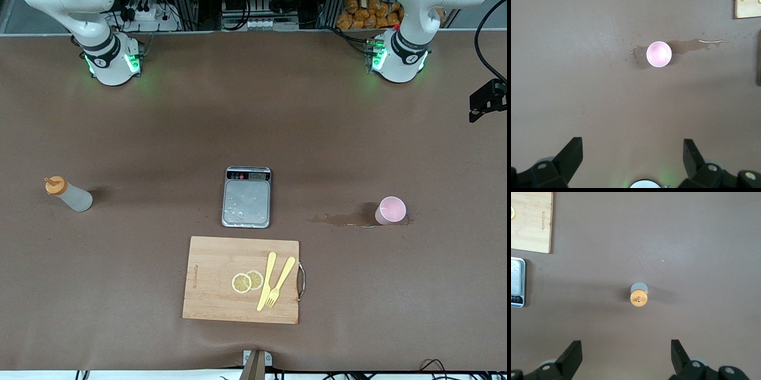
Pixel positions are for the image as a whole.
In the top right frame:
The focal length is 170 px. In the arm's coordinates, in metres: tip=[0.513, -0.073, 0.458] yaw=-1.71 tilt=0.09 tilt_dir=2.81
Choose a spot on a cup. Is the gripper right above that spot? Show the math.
Cup: pixel (659, 54)
Spot straight below the gripper: (643, 77)
Offset right in the image ≈ 0.054 m
Offset up in the image ≈ 0.081 m
Image right, in the arm's axes = (cos(yaw), sin(yaw)) = (cos(-1.71), sin(-1.71)) = (-0.139, -0.990)
Image up, in the arm's axes = (-sin(yaw), cos(yaw)) = (0.990, -0.139)
Move = offset right × image right + offset up × image up = 0.054 × (-0.139, -0.990) + 0.081 × (0.990, -0.139) = (0.073, -0.065) m
Goal = tip + move = (0.513, -0.073) + (0.073, -0.065) = (0.586, -0.138) m
Distance to move = √(0.073² + (-0.065)²) = 0.098 m
Lined up (within 0.02 m)? 0.098 ≥ 0.02, so no
